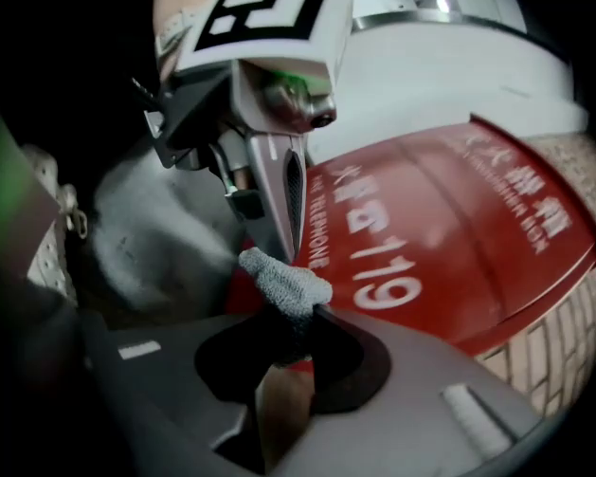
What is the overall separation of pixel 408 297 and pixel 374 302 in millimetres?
31

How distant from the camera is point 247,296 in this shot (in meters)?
0.200

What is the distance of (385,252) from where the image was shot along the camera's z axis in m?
0.133

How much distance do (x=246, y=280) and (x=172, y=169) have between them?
0.233 metres

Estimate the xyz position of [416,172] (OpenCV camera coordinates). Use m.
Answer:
(0.173, -0.096, 0.159)

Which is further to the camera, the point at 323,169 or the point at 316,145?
the point at 316,145

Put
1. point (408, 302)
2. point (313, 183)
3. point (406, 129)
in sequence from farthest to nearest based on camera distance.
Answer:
point (406, 129), point (313, 183), point (408, 302)

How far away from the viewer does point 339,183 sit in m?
0.224

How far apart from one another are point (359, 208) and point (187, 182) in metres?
0.288

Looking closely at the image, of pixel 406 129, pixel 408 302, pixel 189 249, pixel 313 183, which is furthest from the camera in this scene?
pixel 406 129

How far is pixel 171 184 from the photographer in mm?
181

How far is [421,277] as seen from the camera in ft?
0.340

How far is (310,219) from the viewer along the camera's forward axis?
0.698 feet

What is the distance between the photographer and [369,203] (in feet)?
0.572

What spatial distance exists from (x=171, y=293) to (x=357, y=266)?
0.810ft

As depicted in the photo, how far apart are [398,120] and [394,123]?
0.018 meters

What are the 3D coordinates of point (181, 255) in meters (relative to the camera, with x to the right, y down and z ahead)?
(-0.177, 0.027, 0.180)

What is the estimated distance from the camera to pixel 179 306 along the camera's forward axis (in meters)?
0.158

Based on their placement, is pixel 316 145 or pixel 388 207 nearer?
pixel 388 207

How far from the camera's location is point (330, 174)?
25.1 centimetres

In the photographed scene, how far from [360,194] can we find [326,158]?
366 millimetres

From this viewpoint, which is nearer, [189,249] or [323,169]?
[189,249]

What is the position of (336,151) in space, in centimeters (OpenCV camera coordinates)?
(13.9, -31.3, 45.0)
